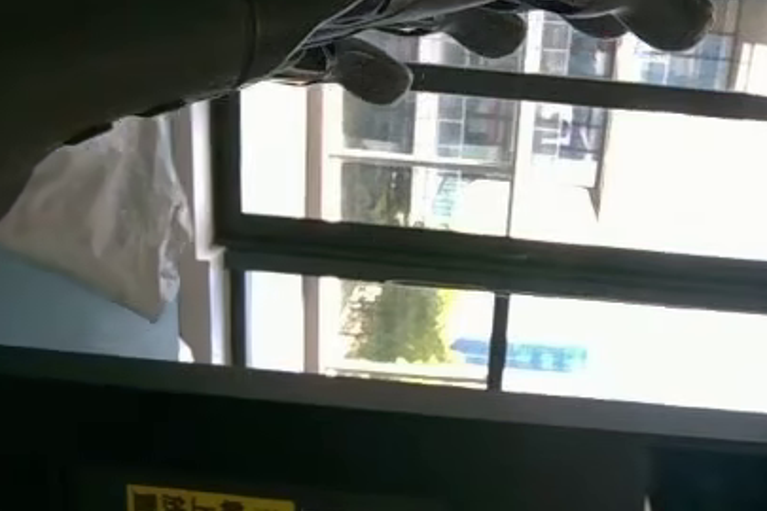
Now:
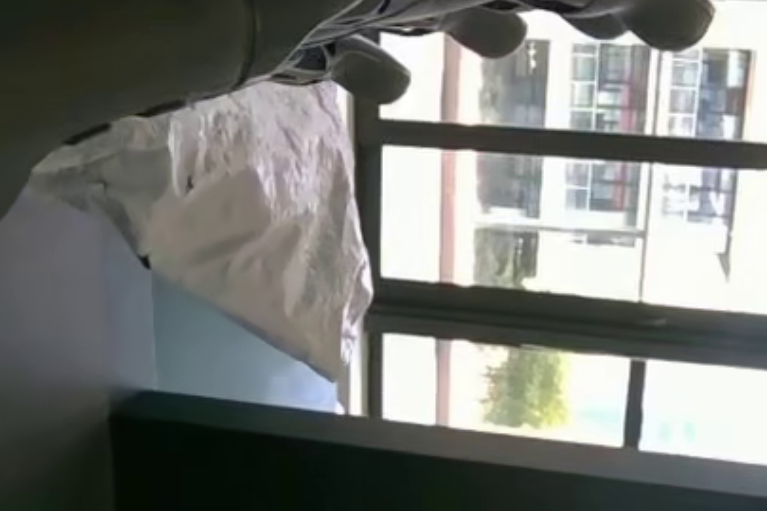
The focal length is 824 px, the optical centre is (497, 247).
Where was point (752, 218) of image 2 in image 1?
[621, 155]
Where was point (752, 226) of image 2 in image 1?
[620, 162]
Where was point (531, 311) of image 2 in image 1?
[398, 247]
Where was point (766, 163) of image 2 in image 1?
[631, 103]
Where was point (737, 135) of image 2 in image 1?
[608, 72]
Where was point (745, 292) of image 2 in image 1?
[610, 227]
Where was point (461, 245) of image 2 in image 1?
[328, 180]
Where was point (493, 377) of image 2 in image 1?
[366, 312]
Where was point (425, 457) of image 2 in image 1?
[245, 400]
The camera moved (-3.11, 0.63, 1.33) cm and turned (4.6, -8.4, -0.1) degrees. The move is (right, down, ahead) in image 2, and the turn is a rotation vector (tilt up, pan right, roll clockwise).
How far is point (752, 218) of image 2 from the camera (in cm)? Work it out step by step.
In image 1: (621, 155)
Lens distortion: small
Without the rotation = (621, 155) rotated by (-4.6, 8.4, 0.1) degrees = (747, 220)
Disparity in x = 747 − 752 = -5 px, too small to triangulate
Depth by eye ≈ 200.4 cm
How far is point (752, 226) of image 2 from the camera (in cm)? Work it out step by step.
In image 1: (620, 162)
Lens distortion: small
Without the rotation = (620, 162) rotated by (-4.6, 8.4, 0.1) degrees = (746, 227)
Disparity in x = 746 − 752 = -6 px, too small to triangulate
Depth by eye ≈ 200.6 cm
